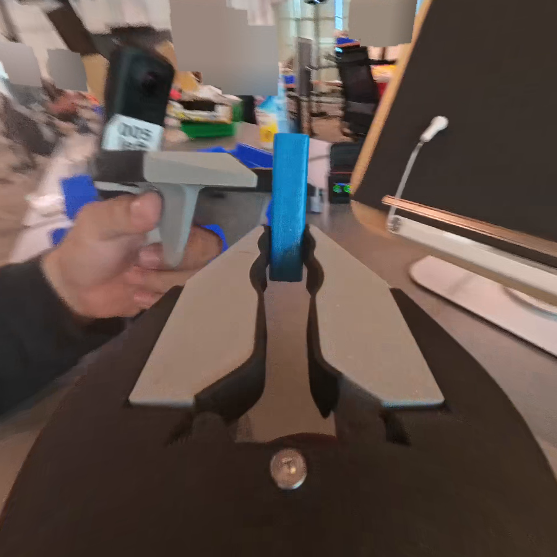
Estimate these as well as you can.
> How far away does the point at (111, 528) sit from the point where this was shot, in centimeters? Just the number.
4.7
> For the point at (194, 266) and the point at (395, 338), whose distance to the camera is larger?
point at (194, 266)
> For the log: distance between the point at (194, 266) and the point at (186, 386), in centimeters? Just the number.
15.2
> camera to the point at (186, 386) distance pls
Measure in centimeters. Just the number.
6.9
